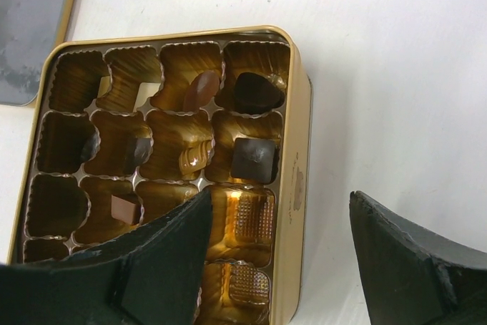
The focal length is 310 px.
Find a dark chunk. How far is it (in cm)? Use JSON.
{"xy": [125, 202], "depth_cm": 19.1}
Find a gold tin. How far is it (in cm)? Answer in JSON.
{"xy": [114, 81], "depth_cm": 20.6}
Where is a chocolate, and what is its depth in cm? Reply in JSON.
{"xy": [258, 96], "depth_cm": 19.5}
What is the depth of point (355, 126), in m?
0.204
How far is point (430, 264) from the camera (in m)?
0.068
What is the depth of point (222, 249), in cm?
19.3
